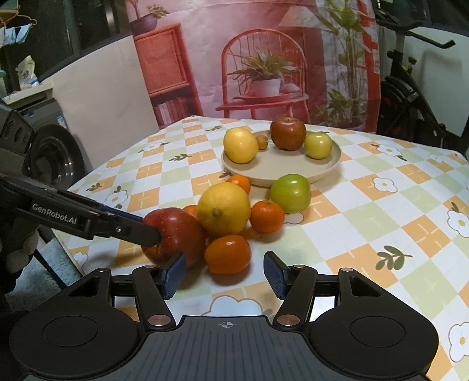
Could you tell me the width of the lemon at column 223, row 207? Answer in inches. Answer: 2.0in
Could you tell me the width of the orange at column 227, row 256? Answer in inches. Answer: 1.6in
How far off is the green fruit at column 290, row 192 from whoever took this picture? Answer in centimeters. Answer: 22.4cm
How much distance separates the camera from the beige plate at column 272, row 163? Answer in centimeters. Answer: 34.7cm
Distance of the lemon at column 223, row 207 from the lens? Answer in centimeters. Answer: 19.0cm
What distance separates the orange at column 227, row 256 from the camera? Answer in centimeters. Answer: 18.4cm
